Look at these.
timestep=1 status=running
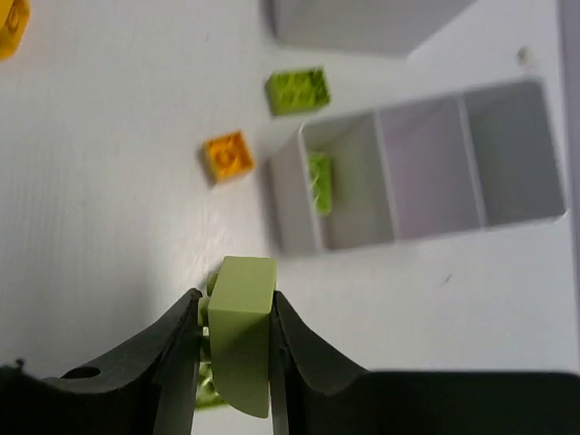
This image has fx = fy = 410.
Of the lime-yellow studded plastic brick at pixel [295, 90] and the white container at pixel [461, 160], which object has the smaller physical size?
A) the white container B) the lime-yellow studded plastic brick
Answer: B
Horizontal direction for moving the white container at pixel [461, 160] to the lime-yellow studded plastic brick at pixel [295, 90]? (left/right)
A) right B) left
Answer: B
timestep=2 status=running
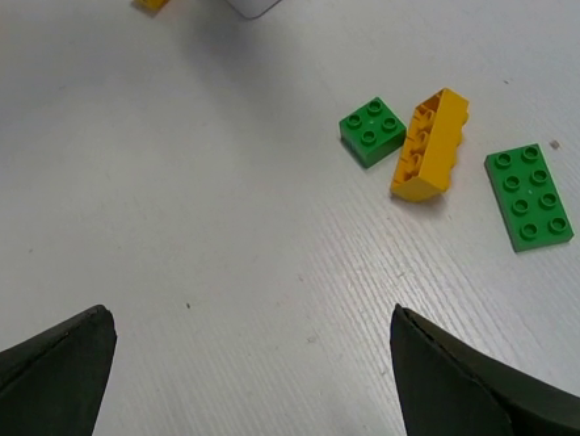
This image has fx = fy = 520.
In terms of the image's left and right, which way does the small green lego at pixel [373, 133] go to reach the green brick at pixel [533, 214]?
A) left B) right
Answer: B
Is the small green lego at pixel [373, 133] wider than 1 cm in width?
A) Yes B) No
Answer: A
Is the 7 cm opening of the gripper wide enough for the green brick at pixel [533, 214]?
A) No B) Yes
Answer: B
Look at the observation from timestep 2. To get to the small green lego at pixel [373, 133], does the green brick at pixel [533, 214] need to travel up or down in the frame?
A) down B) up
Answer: B
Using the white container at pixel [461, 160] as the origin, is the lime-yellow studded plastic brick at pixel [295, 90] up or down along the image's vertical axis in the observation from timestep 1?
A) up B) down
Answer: A
